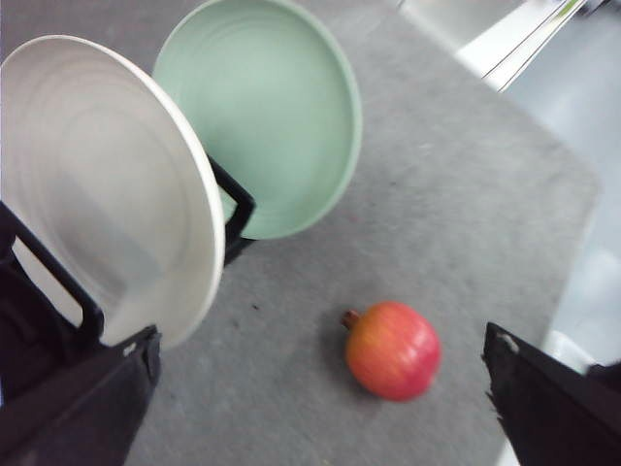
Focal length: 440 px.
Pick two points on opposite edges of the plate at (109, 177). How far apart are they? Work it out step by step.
Real span ≈ 19.9 cm
Edge pixels: (17, 49), (203, 315)
Span in the image = √((203 - 17)² + (315 - 49)²) = 325 px
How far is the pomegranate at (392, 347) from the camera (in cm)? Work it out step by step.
Real span ≈ 8.1 cm
Edge pixels: (380, 303), (406, 400)
Span in the image = √((406 - 380)² + (400 - 303)²) = 100 px
Distance from the camera = focal length × real span / span in the image = 440 × 8.1 / 100 = 35.6 cm
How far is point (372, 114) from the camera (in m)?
0.619
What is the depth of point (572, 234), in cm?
63.8
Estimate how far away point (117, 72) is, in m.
0.257
